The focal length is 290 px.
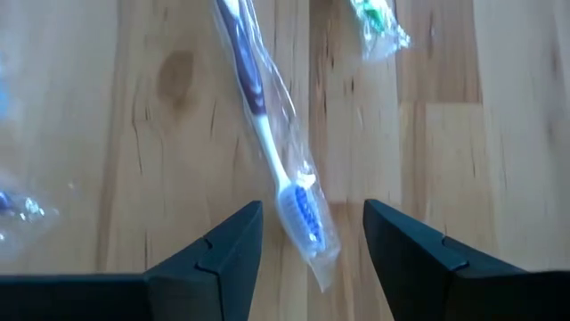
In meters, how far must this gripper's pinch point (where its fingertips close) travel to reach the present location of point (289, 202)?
0.017

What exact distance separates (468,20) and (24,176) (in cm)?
22.8

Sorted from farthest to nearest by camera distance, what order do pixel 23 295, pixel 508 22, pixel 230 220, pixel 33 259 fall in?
1. pixel 508 22
2. pixel 33 259
3. pixel 230 220
4. pixel 23 295

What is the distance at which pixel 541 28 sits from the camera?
150mm

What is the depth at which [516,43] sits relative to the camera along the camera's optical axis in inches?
5.83

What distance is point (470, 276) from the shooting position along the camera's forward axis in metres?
0.055

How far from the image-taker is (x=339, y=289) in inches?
4.84

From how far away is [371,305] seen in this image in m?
0.122

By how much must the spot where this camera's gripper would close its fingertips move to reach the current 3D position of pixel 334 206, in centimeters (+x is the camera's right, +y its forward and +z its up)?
(0.9, 2.0, -0.2)

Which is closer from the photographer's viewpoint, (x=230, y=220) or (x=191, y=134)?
(x=230, y=220)

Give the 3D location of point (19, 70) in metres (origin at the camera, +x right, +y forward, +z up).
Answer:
(-0.130, 0.136, 0.042)

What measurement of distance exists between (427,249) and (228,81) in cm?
11.1

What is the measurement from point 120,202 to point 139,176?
0.045ft

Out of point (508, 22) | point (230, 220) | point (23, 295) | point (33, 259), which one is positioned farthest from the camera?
point (508, 22)

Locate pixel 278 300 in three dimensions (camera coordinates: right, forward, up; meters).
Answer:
(-0.005, 0.121, -0.059)

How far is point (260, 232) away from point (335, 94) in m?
0.077

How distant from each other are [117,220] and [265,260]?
67 mm

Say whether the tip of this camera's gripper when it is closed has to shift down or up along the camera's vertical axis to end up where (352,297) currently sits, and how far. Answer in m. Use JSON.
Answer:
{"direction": "down", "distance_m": 0.040}

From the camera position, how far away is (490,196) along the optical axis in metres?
0.133

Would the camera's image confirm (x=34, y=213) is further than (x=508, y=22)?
No

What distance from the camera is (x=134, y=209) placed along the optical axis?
12.6 centimetres

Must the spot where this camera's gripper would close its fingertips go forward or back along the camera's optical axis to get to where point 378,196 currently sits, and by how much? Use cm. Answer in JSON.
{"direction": "forward", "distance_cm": 2.2}

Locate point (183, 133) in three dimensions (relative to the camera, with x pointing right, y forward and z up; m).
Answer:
(-0.050, 0.133, 0.012)

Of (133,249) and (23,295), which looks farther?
(133,249)

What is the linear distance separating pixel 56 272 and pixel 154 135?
2.77 inches

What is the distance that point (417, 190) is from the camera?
5.20 inches

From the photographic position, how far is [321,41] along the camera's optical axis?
144 millimetres
